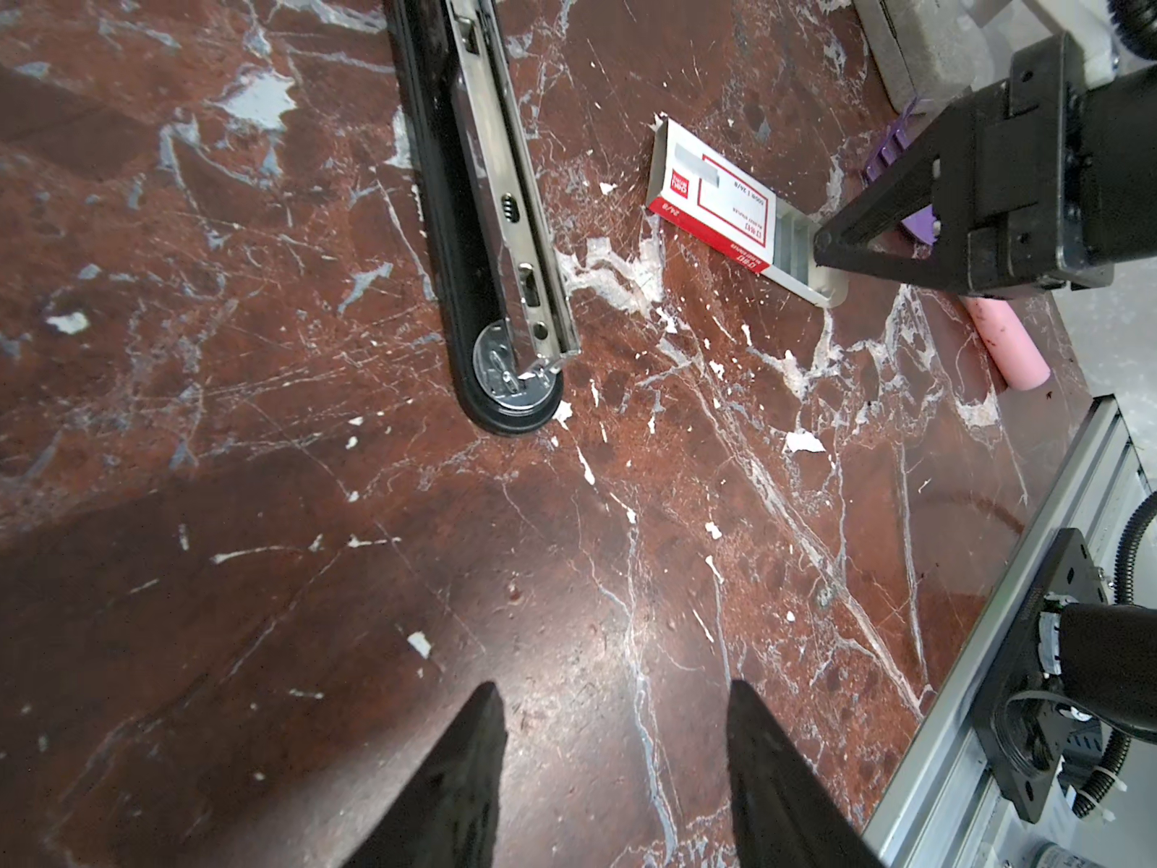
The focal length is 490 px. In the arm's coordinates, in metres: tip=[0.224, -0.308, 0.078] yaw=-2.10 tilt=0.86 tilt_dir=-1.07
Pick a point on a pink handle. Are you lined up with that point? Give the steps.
Pink handle: at (1004, 335)
Spot straight below the gripper: (494, 656)
Gap right in the picture ≈ 0.355 m
Gap up in the picture ≈ 0.170 m
Picture right, in the arm's axes = (cos(yaw), sin(yaw)) = (cos(-2.10), sin(-2.10)) = (-0.505, -0.863)
Picture up, in the arm's axes = (-sin(yaw), cos(yaw)) = (0.863, -0.505)
Move = gap right × picture right + gap up × picture up = 0.355 × (-0.505, -0.863) + 0.170 × (0.863, -0.505) = (-0.033, -0.392) m
Goal = tip + move = (0.224, -0.308) + (-0.033, -0.392) = (0.191, -0.700) m
Distance to move = √((-0.033)² + (-0.392)²) = 0.393 m
Lined up (within 0.02 m)? 0.393 ≥ 0.02, so no
